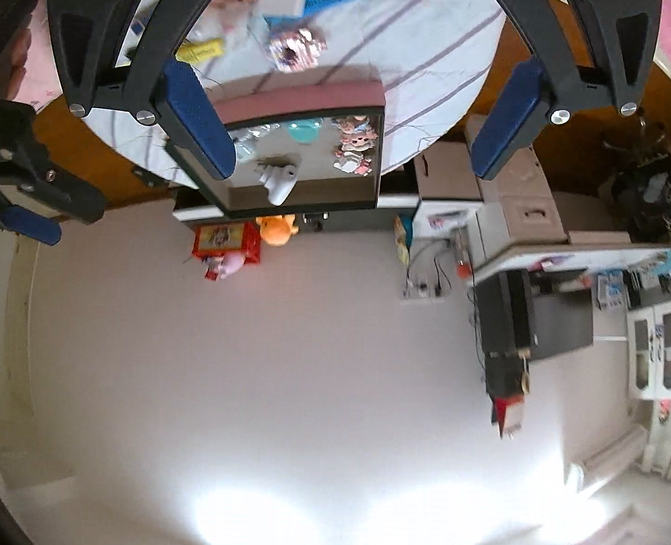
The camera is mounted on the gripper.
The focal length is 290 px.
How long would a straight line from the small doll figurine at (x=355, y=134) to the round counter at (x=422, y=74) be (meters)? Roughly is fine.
Approximately 0.1 m.

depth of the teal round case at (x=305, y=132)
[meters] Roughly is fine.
Approximately 0.3 m.

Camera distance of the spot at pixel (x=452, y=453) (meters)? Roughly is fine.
Approximately 1.2 m.

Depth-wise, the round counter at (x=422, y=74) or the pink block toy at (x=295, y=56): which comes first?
The pink block toy.

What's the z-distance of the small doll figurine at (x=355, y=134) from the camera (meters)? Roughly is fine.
Approximately 0.3 m.

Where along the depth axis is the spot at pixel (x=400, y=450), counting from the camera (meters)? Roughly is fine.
Approximately 1.2 m.

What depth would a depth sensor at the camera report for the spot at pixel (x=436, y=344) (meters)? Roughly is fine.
Approximately 1.4 m.

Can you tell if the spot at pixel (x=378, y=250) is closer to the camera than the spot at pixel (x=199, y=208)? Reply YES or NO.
NO.

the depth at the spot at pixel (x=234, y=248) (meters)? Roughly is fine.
Approximately 1.3 m.

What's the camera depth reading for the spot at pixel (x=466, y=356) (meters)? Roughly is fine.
Approximately 1.3 m.

